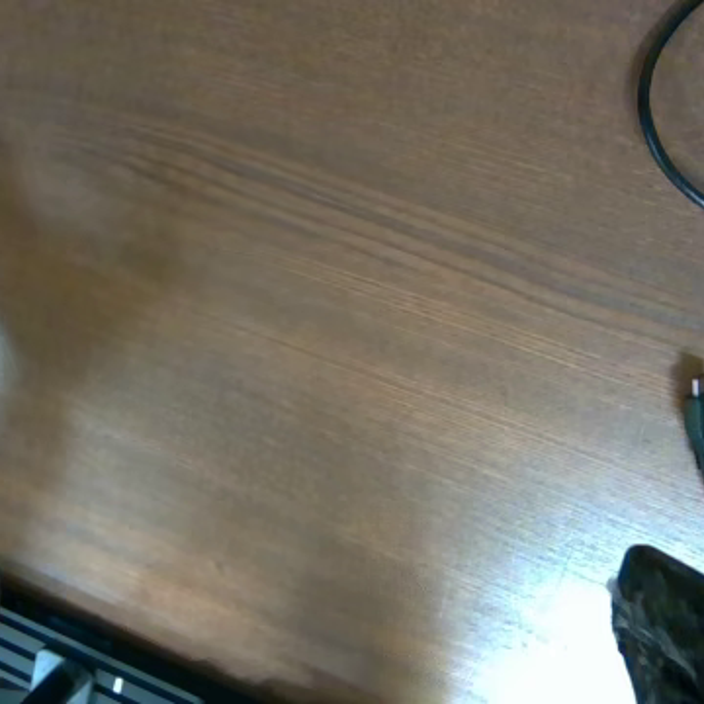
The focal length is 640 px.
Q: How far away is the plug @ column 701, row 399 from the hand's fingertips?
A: approx. 320 millimetres
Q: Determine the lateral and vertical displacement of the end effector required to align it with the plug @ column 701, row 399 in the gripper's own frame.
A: right 206 millimetres, down 94 millimetres
